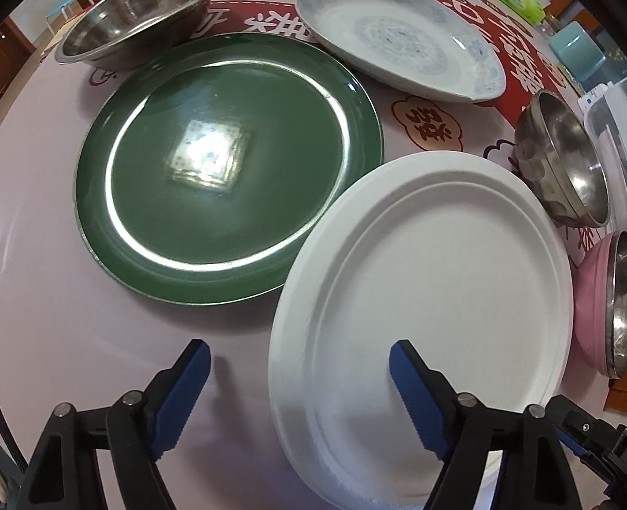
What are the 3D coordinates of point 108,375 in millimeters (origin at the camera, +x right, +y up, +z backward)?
(-109, -63, -103)

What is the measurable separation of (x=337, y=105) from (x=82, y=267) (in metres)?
0.17

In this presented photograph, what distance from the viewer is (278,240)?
0.12 metres

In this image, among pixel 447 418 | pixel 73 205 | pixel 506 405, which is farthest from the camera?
pixel 506 405

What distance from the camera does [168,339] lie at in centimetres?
11.2

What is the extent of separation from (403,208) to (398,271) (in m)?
0.03

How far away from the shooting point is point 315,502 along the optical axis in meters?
0.11

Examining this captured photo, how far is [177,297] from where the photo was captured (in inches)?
4.16

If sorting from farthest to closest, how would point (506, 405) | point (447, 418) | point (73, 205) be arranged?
point (506, 405) → point (73, 205) → point (447, 418)

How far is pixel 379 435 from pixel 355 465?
0.02 m

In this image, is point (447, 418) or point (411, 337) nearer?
point (447, 418)

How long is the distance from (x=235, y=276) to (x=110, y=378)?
0.306ft

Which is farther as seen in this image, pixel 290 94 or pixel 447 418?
pixel 290 94

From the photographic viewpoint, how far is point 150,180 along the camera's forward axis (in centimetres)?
11.5

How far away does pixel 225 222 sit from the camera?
120 millimetres

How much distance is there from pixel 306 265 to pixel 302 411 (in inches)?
2.38

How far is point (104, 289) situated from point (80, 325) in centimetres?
2.9

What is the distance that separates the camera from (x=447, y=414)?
6.1cm

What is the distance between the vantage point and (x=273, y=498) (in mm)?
107

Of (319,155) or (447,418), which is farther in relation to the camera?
(319,155)

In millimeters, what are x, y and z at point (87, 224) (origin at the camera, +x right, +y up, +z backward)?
(-115, 18, -103)

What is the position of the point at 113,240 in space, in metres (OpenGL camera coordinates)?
(-0.098, 0.009, -0.108)

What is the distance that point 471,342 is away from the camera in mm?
133
